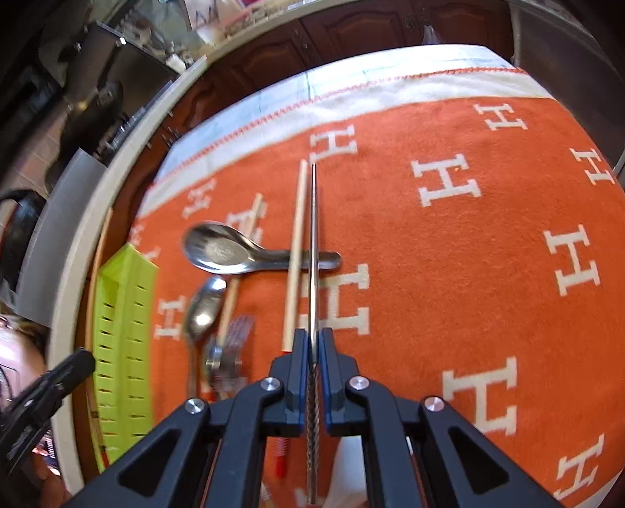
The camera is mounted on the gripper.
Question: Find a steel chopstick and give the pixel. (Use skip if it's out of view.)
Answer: (313, 252)

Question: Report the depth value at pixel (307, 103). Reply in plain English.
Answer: Estimated at 27.0 centimeters.

